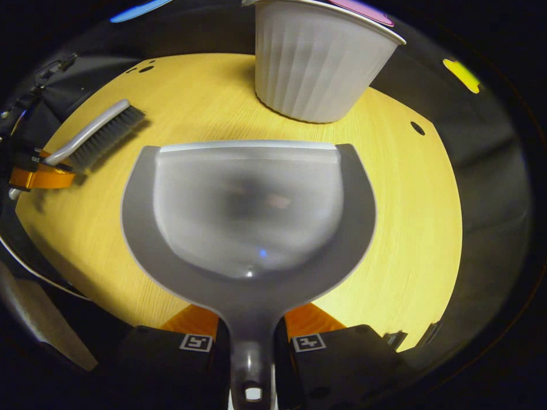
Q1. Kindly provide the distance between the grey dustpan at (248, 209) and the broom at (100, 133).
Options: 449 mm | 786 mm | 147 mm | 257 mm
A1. 257 mm

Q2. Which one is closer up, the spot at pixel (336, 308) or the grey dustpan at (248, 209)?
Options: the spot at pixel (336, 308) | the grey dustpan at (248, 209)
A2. the grey dustpan at (248, 209)

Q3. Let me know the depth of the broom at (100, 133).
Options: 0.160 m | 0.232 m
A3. 0.160 m

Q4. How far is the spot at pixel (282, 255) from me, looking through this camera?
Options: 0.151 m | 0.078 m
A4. 0.151 m

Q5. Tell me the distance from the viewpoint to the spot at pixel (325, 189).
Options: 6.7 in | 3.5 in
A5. 6.7 in

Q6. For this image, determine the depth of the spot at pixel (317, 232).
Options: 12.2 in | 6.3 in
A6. 6.3 in

